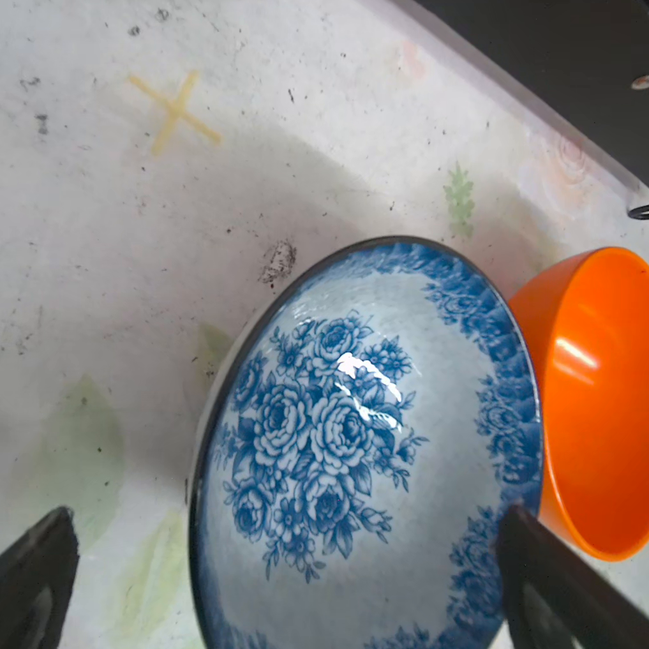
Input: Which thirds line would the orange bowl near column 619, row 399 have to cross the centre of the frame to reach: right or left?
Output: left
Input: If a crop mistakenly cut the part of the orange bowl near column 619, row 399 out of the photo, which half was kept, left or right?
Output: left
